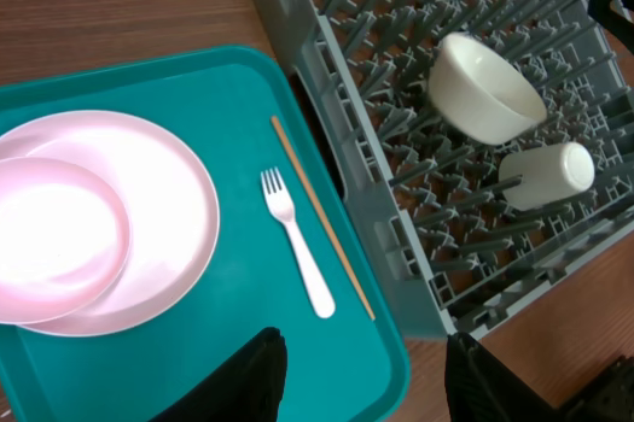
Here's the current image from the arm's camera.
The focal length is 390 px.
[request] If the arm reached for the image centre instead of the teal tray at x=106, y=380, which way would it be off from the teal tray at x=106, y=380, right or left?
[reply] Right.
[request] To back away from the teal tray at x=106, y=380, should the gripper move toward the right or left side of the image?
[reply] Right.
